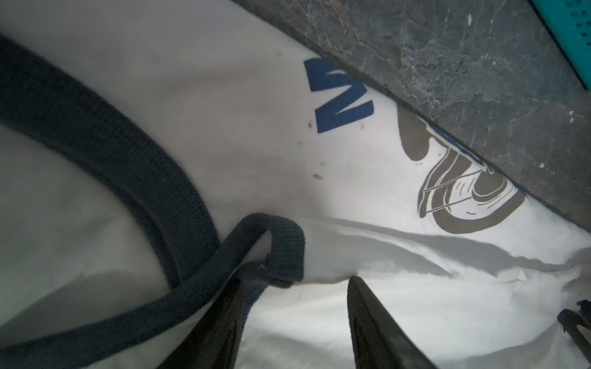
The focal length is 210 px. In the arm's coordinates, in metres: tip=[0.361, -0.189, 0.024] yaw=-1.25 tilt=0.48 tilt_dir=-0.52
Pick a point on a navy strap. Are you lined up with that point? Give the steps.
Navy strap: at (50, 108)
Spot straight below the gripper: (282, 272)
Gap right in the image ≈ -0.083 m
Gap up in the image ≈ 0.076 m
Image right, in the arm's axes = (cos(yaw), sin(yaw)) = (cos(-1.25), sin(-1.25)) = (0.315, -0.949)
Image up, in the arm's axes = (-sin(yaw), cos(yaw)) = (0.949, 0.315)
Move = gap right × image right + gap up × image up = -0.083 × (0.315, -0.949) + 0.076 × (0.949, 0.315) = (0.046, 0.103) m
New position = tip + move = (0.361, -0.189) + (0.046, 0.103) = (0.407, -0.086) m
Distance to move = √(0.046² + 0.103²) = 0.113 m
Lined up (within 0.02 m)? 0.113 ≥ 0.02, so no
